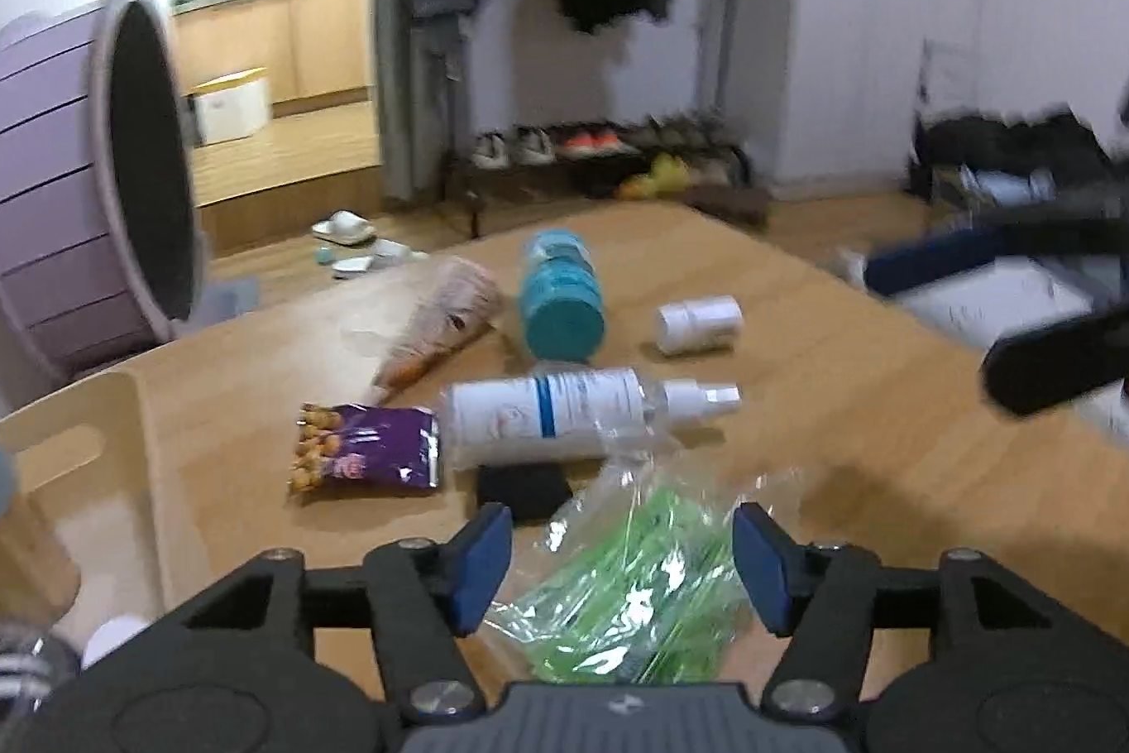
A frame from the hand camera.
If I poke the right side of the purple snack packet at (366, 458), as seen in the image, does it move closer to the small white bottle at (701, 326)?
no
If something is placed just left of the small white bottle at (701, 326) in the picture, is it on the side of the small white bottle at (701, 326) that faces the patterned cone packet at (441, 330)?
yes
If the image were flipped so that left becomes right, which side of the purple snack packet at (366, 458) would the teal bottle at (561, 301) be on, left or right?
left
